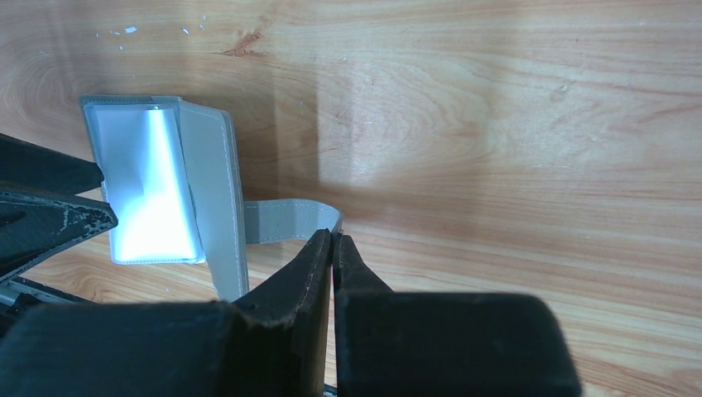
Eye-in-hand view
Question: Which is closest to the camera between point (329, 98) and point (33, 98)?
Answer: point (329, 98)

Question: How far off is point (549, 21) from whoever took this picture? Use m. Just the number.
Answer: 0.124

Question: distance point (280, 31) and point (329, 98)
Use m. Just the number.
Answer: 0.038

